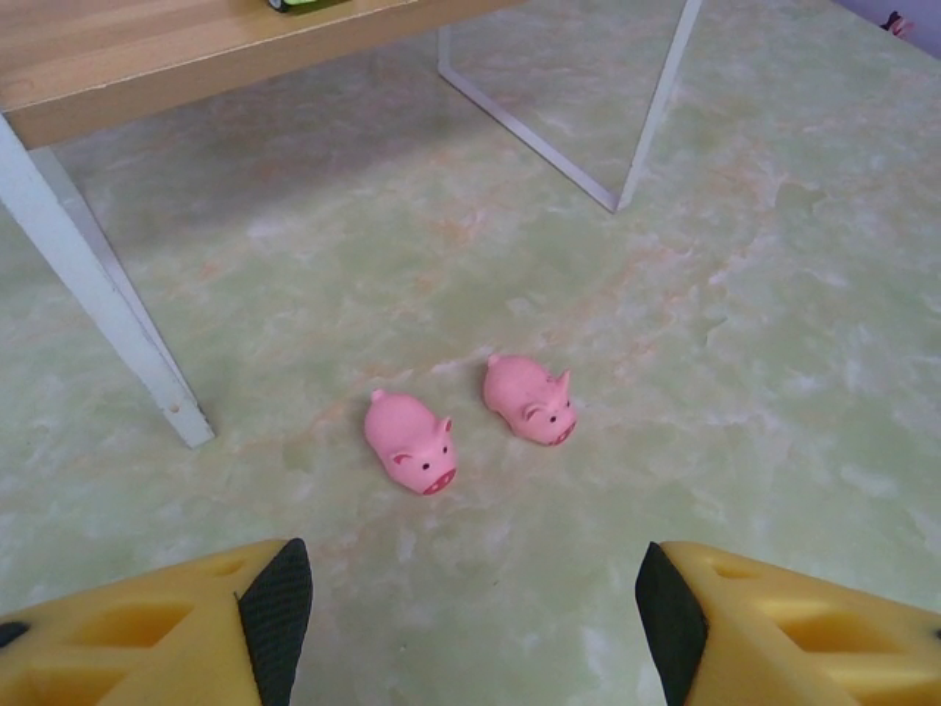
Input: Which side would I find the white shelf leg @ 44,202 on relative to my fingers, left or right? Use a full sentence.
Output: The side of the gripper that the white shelf leg @ 44,202 is on is the left.
Input: If the gripper moves 5.9 cm in the direction it points, is it still short of the pink pig toy @ 409,440, or not? Return a boolean.
Output: True
Input: How far left or right of the fingertips is the pink pig toy @ 409,440? Report lengths in centimeters. Use a full sentence.
Output: With respect to the gripper tips, the lateral displacement of the pink pig toy @ 409,440 is 2.9 cm to the left.
